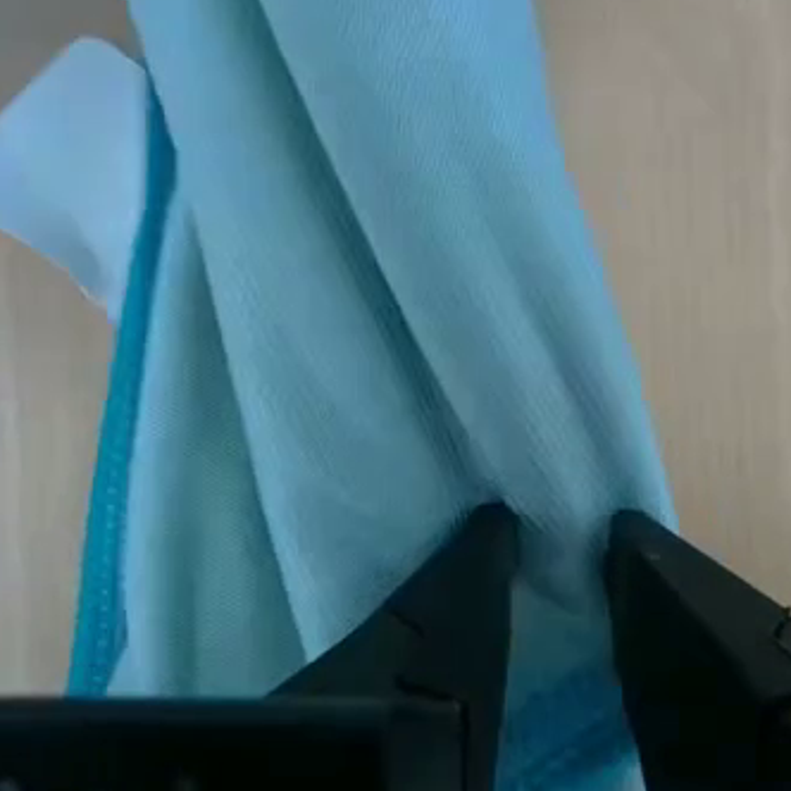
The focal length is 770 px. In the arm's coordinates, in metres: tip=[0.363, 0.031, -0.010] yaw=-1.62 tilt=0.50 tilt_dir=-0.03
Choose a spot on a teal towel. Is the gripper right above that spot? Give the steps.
Teal towel: pixel (549, 470)
Going straight down, the gripper lands at: (566, 552)
Gap right in the picture ≈ -0.003 m
Gap up in the picture ≈ 0.011 m
Picture right, in the arm's axes = (cos(yaw), sin(yaw)) = (cos(-1.62), sin(-1.62)) = (-0.049, -0.999)
Picture up, in the arm's axes = (-sin(yaw), cos(yaw)) = (0.999, -0.049)
Move = gap right × picture right + gap up × picture up = -0.003 × (-0.049, -0.999) + 0.011 × (0.999, -0.049) = (0.011, 0.002) m
New position = tip + move = (0.363, 0.031) + (0.011, 0.002) = (0.374, 0.033) m
Distance to move = √(0.011² + 0.002²) = 0.011 m
Lined up (within 0.02 m)? 0.011 < 0.02, so yes
